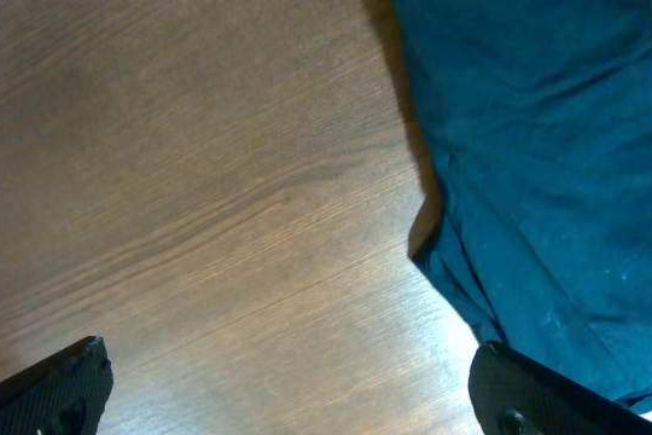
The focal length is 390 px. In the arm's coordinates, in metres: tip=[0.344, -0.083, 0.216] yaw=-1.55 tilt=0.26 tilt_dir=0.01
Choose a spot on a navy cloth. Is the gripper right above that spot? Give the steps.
Navy cloth: pixel (543, 76)
Going straight down, the gripper lands at: (290, 211)
Error right in the image: about 0.171 m
Error up in the image: about 0.100 m
Image right, in the arm's axes = (cos(yaw), sin(yaw)) = (cos(-1.55), sin(-1.55)) = (0.021, -1.000)
Image up, in the arm's axes = (-sin(yaw), cos(yaw)) = (1.000, 0.021)
Move = error right * image right + error up * image up = 0.171 * (0.021, -1.000) + 0.100 * (1.000, 0.021) = (0.104, -0.169) m
Goal = tip + move = (0.344, -0.083) + (0.104, -0.169) = (0.448, -0.252) m
Distance to move = sqrt(0.104^2 + (-0.169)^2) = 0.198 m
Lined up (within 0.02 m)? 0.198 >= 0.02, so no
